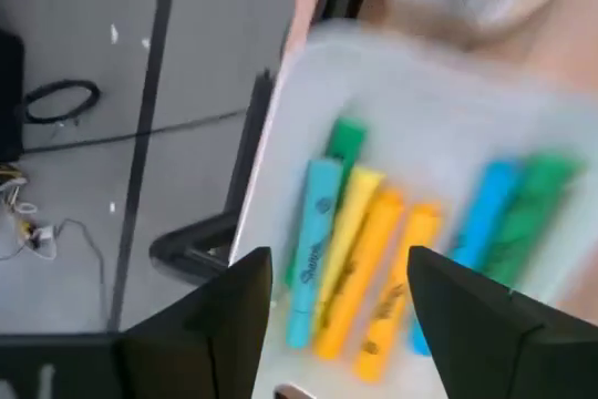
What width must the gripper clear to close on the blue marker at pixel (323,167)?
Options: 15 millimeters | 100 millimeters | 28 millimeters | 53 millimeters
Answer: 15 millimeters
What width must the gripper clear to close on the yellow marker at pixel (385,211)?
Answer: 17 millimeters
In the actual world, the yellow marker at pixel (385,211) is how far from the blue marker at pixel (323,167)?
Options: 87 millimeters | 11 millimeters | 43 millimeters | 21 millimeters
Answer: 43 millimeters
How long is the yellow marker at pixel (385,211)?
Options: 200 millimeters | 614 millimeters | 351 millimeters | 114 millimeters
Answer: 114 millimeters
